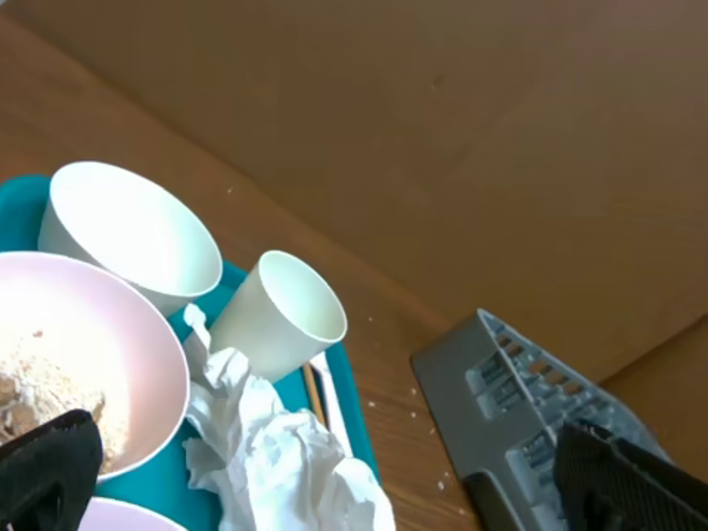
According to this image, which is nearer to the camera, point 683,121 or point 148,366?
point 148,366

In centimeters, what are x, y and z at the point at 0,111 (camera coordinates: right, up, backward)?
(-27.6, 12.1, -35.7)

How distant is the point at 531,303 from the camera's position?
0.856 meters

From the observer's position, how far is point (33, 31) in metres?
0.472

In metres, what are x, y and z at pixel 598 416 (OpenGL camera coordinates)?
(0.390, -0.242, -0.782)

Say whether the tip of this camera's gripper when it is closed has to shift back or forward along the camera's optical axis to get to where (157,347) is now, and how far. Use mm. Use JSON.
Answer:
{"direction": "forward", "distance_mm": 154}

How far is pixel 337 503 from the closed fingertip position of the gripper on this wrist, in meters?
0.164

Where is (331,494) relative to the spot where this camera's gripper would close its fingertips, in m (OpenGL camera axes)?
(-0.006, -0.081, -0.143)

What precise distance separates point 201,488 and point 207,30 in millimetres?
450

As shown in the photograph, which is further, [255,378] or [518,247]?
[518,247]

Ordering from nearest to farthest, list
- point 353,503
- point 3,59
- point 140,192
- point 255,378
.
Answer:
point 353,503 → point 255,378 → point 140,192 → point 3,59

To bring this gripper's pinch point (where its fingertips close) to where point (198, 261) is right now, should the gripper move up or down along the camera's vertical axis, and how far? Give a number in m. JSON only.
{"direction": "up", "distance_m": 0.037}

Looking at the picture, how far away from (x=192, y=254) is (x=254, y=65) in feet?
0.935

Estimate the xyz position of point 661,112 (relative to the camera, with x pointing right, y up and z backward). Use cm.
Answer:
(40.8, 20.3, -65.4)

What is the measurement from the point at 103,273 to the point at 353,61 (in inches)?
16.01

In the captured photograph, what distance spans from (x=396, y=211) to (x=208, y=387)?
467mm

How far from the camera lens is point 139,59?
50.6cm

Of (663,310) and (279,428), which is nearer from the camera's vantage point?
(279,428)

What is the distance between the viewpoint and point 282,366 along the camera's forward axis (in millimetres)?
302

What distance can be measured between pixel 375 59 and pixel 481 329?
12.97 inches

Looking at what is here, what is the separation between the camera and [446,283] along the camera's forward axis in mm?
791

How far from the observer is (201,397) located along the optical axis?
26.5cm

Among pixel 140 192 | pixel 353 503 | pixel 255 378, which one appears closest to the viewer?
pixel 353 503

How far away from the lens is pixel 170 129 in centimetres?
54.4

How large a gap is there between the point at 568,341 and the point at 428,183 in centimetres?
48.8

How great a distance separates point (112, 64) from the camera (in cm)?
50.5

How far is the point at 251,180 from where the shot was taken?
0.613m
